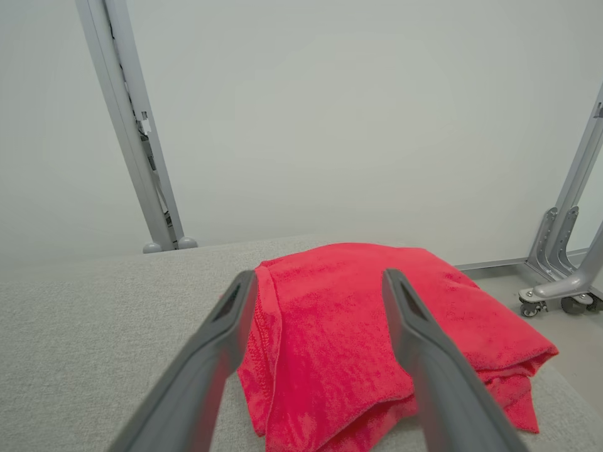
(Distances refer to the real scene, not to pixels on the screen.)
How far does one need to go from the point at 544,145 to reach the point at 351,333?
2.653ft

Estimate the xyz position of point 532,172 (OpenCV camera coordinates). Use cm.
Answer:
(57.5, -13.3, 74.9)

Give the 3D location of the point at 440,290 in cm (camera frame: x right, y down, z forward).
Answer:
(10.5, 4.8, 22.8)

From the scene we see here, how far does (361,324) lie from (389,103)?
0.567 meters

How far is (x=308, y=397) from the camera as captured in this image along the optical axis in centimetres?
17.1

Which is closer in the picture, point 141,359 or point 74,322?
point 141,359

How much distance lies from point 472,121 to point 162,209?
0.699 meters

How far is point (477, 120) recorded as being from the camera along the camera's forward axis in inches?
26.79

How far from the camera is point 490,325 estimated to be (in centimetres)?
20.2

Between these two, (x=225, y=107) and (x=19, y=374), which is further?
(x=225, y=107)

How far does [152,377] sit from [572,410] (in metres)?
0.313

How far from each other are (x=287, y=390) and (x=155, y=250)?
0.601 m

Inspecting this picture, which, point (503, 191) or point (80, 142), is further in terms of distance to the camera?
point (503, 191)

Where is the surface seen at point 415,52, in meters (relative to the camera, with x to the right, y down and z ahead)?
(0.221, -0.337, 0.614)

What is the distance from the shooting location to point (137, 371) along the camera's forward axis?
0.757 feet

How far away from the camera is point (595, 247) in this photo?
68.4 cm

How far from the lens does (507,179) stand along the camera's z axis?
747 mm

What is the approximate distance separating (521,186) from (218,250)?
0.759 metres

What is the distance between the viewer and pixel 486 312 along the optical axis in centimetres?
21.3

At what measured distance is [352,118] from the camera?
2.126ft

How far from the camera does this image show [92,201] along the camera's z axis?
0.637m

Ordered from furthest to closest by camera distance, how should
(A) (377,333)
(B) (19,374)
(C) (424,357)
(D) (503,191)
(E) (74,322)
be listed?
(D) (503,191) → (E) (74,322) → (B) (19,374) → (A) (377,333) → (C) (424,357)

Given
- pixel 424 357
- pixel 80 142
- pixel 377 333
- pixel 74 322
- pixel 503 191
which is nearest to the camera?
pixel 424 357
